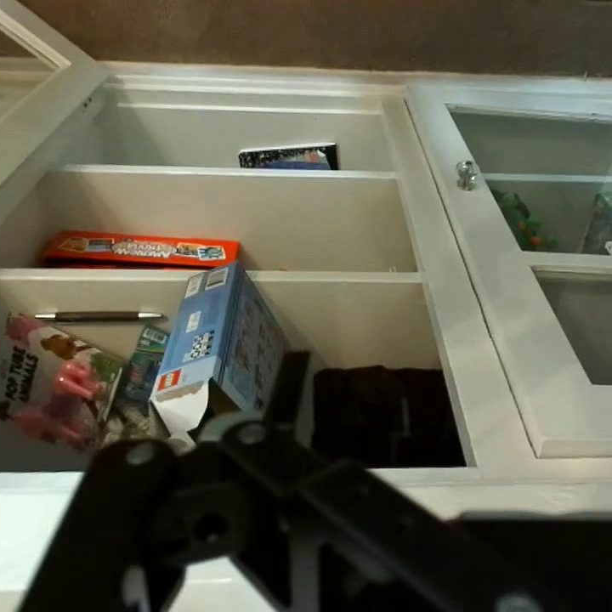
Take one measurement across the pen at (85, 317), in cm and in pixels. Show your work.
Actual size ≈ 14.2 cm
Edges: (34, 317), (164, 317)
Size in the image = 164 − 34 = 130 px
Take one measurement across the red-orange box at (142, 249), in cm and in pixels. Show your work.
Actual size ≈ 26.9 cm
Edges: (47, 248), (238, 250)
Size in the image = √((238 − 47)² + (250 − 248)²) = 191 px
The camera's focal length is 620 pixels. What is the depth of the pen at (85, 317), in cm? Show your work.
Depth = focal length × actual size ÷ size in the image = 620 × 14.2 ÷ 130 = 67.7 cm
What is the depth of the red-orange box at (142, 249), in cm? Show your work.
Depth = focal length × actual size ÷ size in the image = 620 × 26.9 ÷ 191 = 87.3 cm
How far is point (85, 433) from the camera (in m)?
0.735
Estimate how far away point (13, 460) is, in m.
0.736
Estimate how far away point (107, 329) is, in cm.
70.4
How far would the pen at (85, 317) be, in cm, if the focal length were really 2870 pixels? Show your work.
Depth = focal length × actual size ÷ size in the image = 2870 × 14.2 ÷ 130 = 313.5 cm
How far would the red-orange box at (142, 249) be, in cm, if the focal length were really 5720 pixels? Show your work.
Depth = focal length × actual size ÷ size in the image = 5720 × 26.9 ÷ 191 = 805.6 cm
